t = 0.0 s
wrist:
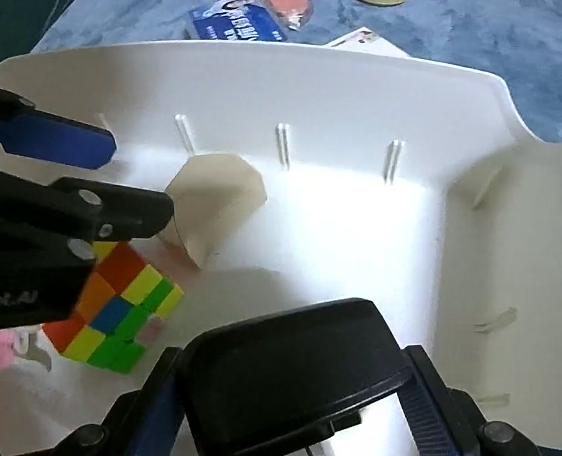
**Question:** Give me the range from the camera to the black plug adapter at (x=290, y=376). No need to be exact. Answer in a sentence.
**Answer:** From the look of it, the black plug adapter at (x=290, y=376) is 9 centimeters from the camera.

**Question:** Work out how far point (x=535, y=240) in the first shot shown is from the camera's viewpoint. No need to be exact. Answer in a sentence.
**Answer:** Point (x=535, y=240) in the first shot shown sits 14 centimeters from the camera.

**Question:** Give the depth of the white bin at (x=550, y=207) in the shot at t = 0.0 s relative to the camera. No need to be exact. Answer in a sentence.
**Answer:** From the lens, the white bin at (x=550, y=207) in the shot at t = 0.0 s is about 13 centimeters away.

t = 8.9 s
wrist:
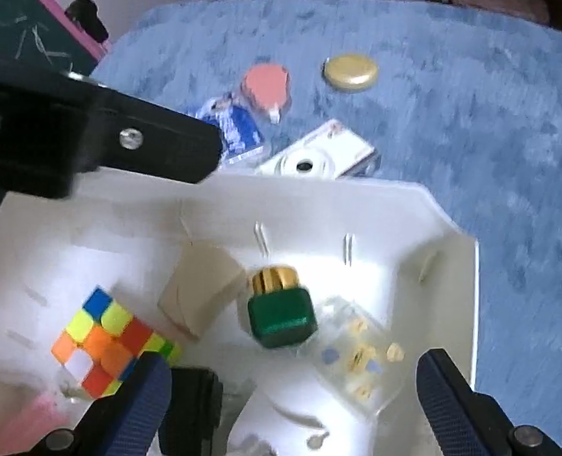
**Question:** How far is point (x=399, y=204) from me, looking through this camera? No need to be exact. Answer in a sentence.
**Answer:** From the look of it, point (x=399, y=204) is 21 centimeters from the camera.

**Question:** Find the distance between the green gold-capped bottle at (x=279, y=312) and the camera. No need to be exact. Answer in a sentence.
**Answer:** The camera is separated from the green gold-capped bottle at (x=279, y=312) by 23 centimeters.

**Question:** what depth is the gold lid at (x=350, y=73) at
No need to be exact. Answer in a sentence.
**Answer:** The distance between the lens and the gold lid at (x=350, y=73) is 37 centimeters.

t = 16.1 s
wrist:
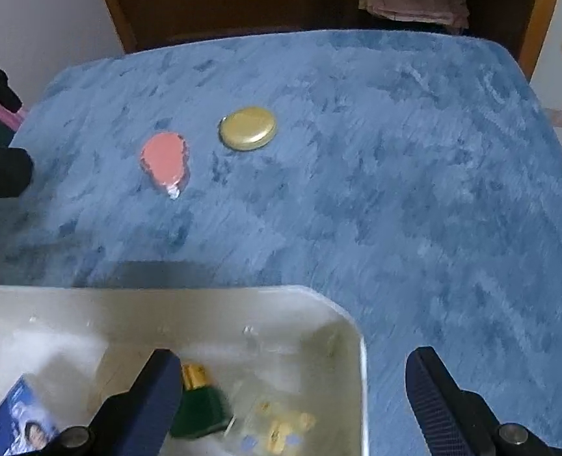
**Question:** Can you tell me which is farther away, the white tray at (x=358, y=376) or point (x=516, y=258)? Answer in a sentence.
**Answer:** From the camera's viewpoint, the farther of the white tray at (x=358, y=376) and point (x=516, y=258) is point (x=516, y=258).

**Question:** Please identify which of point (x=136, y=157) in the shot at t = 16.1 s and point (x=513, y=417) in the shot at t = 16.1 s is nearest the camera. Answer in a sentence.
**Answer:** Of the two, point (x=136, y=157) in the shot at t = 16.1 s and point (x=513, y=417) in the shot at t = 16.1 s, the one nearest the camera is point (x=513, y=417) in the shot at t = 16.1 s.

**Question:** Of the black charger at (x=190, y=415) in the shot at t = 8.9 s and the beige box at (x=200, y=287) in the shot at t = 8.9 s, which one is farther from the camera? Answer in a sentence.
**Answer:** Of the beige box at (x=200, y=287) in the shot at t = 8.9 s and the black charger at (x=190, y=415) in the shot at t = 8.9 s, the more distant from the viewpoint is the beige box.

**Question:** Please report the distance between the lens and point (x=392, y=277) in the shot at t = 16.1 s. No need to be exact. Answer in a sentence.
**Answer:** From where the picture was taken, point (x=392, y=277) in the shot at t = 16.1 s is about 29 centimeters away.

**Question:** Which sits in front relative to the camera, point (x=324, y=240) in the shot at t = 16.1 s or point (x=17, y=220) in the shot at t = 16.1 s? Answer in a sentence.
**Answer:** Comparing how far point (x=324, y=240) in the shot at t = 16.1 s and point (x=17, y=220) in the shot at t = 16.1 s are from the camera, the nearer is point (x=324, y=240) in the shot at t = 16.1 s.

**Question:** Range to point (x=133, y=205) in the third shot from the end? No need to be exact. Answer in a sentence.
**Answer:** Seen from the camera, point (x=133, y=205) in the third shot from the end lies at a depth of 13 centimeters.

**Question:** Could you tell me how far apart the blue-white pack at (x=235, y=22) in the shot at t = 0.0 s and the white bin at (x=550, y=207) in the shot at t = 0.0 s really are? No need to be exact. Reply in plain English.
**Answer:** Straight-line distance, the blue-white pack at (x=235, y=22) in the shot at t = 0.0 s to the white bin at (x=550, y=207) in the shot at t = 0.0 s: 23 centimeters.

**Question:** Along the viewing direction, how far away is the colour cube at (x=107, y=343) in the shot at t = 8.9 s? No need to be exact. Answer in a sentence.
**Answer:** From the lens, the colour cube at (x=107, y=343) in the shot at t = 8.9 s is about 21 centimeters away.

